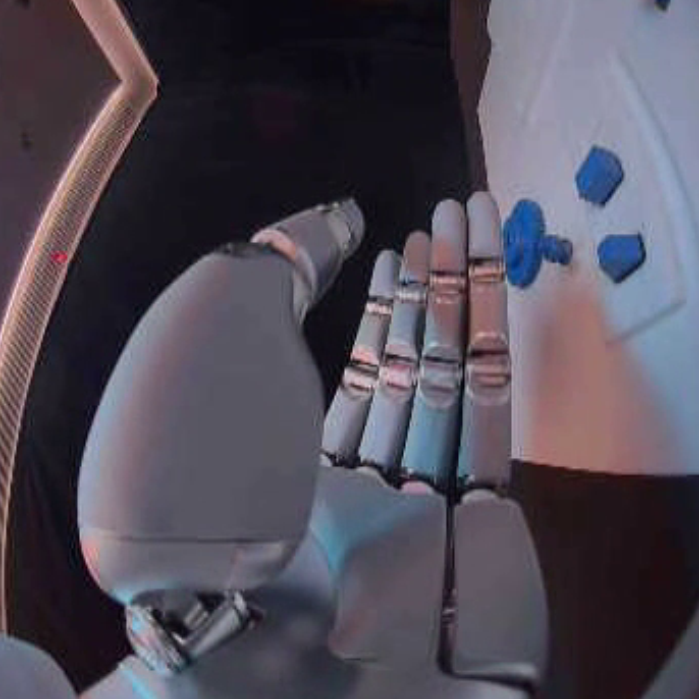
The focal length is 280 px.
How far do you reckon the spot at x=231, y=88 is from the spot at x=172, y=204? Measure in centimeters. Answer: about 50.9 centimetres
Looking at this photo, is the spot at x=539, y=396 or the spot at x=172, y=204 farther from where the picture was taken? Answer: the spot at x=172, y=204
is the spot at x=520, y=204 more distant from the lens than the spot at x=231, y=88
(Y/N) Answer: N
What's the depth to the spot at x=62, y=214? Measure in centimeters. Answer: about 74.5 centimetres
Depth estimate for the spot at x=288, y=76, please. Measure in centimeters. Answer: about 87.2 centimetres
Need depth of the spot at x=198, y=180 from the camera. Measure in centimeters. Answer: about 83.4 centimetres
